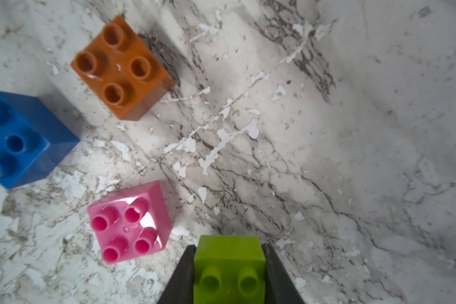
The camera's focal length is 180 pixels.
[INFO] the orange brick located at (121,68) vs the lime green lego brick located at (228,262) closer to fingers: lime green lego brick
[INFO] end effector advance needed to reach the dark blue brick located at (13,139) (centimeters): 1.2
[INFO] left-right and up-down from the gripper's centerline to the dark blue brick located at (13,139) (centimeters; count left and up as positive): (9.5, 5.7)
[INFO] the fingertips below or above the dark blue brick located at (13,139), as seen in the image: below
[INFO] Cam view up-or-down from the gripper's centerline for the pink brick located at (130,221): up
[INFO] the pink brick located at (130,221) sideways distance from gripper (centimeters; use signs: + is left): 4.6
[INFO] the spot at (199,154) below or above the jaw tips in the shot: above
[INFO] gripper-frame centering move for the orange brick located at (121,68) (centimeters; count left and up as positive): (4.8, 8.4)
